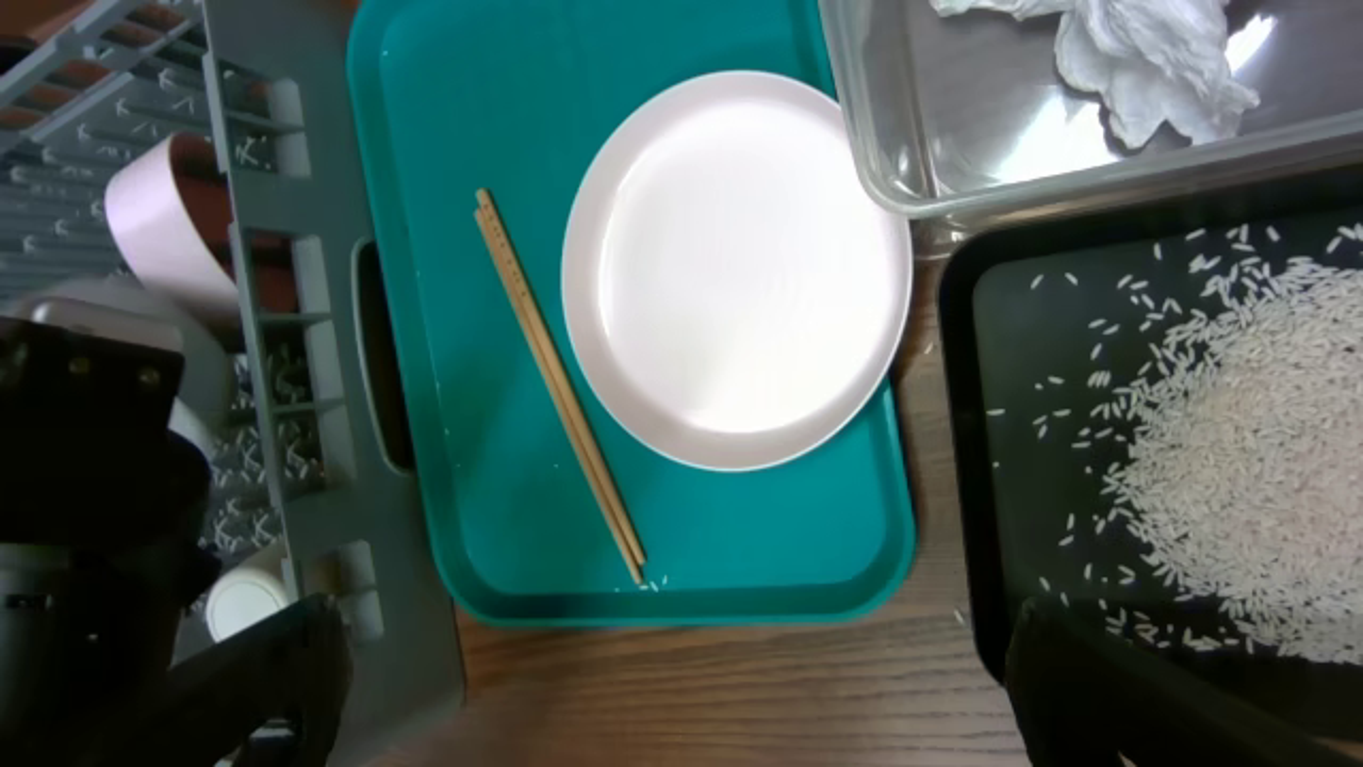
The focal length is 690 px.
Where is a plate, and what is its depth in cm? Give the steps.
Pixel: (733, 269)
Edges: (633, 114), (831, 437)
Span in pixels = √((831 − 633)² + (437 − 114)²) = 379 px
Actual span ≈ 18.9 cm
Depth = focal length × actual span / span in pixels = 690 × 18.9 / 379 = 34.4 cm
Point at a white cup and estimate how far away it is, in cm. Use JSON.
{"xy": [243, 601], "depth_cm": 39.1}
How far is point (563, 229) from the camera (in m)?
0.40
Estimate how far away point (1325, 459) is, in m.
0.24
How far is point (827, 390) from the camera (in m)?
0.33
